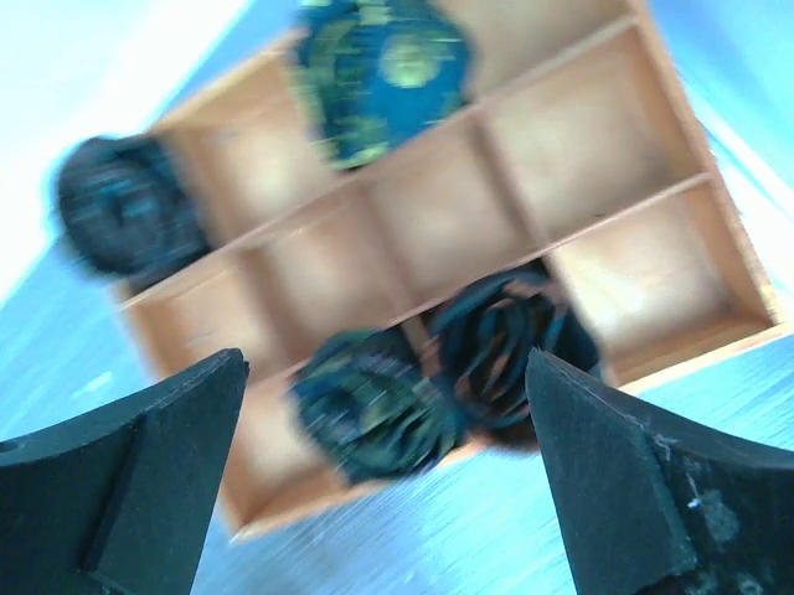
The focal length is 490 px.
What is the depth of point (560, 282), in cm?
24.6
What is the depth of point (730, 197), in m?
0.230
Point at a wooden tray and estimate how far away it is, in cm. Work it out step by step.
Pixel: (575, 164)
Opposite edges: (139, 335), (699, 125)
Span in pixels = sqrt((699 - 139)^2 + (335 - 125)^2) = 598 px
Physical span: about 34.3 cm
Distance = focal length * physical span / span in pixels = 490 * 34.3 / 598 = 28.1 cm
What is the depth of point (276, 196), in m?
0.328
